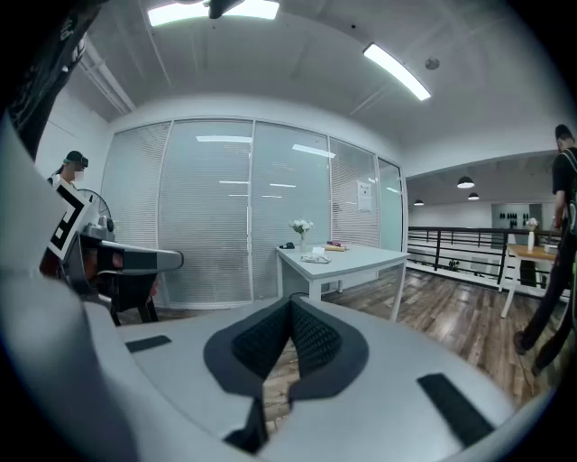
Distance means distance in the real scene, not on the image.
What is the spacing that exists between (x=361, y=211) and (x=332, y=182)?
2.341 ft

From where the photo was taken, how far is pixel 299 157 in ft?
5.62

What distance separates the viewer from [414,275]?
2217 mm

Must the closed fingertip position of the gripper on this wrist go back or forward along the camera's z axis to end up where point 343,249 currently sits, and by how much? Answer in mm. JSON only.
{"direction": "forward", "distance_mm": 1160}

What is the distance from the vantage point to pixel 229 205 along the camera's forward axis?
58.09 inches

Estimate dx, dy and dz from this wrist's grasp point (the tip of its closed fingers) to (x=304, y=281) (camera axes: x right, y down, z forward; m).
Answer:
(0.193, 0.655, 1.710)

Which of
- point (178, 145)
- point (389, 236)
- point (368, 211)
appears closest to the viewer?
point (178, 145)

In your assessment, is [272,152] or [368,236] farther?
[368,236]

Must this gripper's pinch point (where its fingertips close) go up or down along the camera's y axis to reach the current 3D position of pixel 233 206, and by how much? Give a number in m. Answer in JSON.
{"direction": "up", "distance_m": 0.338}

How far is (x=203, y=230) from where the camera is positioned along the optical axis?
139.7 centimetres

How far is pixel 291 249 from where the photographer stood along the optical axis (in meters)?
1.44

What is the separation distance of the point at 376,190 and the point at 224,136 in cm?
256.2

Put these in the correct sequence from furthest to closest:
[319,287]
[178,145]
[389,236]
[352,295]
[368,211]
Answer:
1. [389,236]
2. [368,211]
3. [352,295]
4. [178,145]
5. [319,287]

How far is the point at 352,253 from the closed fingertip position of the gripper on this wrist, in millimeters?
1219

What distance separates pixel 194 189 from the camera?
134.3cm

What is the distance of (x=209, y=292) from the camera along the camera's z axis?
4.689 ft

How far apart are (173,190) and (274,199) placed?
1.22 meters

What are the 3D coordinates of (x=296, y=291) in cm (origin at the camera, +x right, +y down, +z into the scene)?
(7.3, 82.7, 178.2)

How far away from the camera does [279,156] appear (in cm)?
162.3

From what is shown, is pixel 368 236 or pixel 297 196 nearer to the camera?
pixel 297 196

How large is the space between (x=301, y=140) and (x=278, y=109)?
60.3cm

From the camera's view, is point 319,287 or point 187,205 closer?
point 319,287

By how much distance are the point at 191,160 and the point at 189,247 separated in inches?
40.89

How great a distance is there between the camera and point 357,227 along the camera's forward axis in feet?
6.75

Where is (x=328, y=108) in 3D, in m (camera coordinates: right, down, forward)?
(0.656, -2.125, 1.856)

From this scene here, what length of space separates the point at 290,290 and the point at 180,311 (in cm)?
145.0

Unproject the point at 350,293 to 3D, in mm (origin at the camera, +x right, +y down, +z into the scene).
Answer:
(906, 959, 1879)
